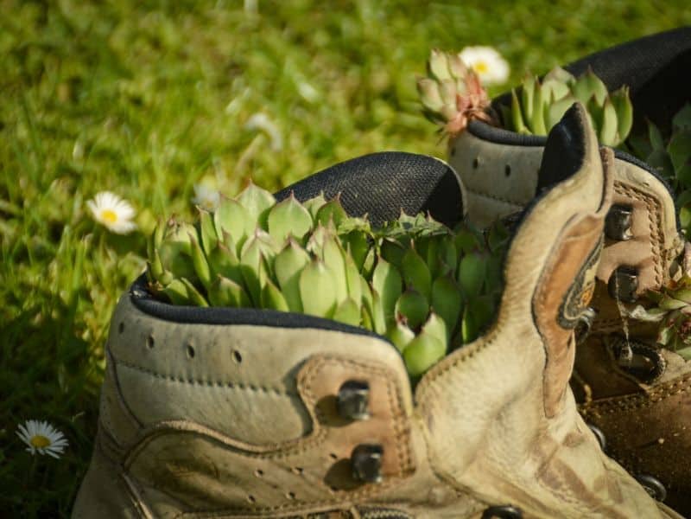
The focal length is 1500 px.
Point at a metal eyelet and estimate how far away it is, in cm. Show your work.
Pixel: (638, 359)
Edge pixels: (611, 344), (662, 373)
Size in pixels = √((662 - 611)² + (373 - 344)²) = 59 px
Real size ≈ 1.9 cm
Depth = focal length · real size / size in pixels = 1500 · 1.9 / 59 = 48.3 cm
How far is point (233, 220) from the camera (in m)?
0.46
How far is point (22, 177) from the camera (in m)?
0.67
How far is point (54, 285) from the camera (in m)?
0.60
